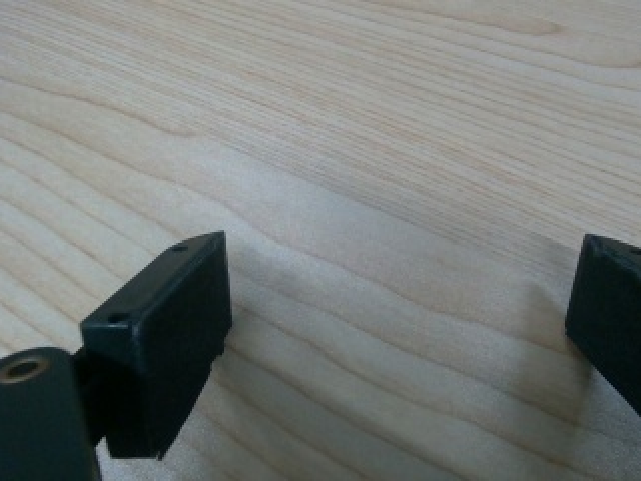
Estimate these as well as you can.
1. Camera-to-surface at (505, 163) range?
11.8 cm.
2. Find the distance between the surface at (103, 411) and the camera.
6.5 cm.
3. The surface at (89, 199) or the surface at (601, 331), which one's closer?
The surface at (601, 331).
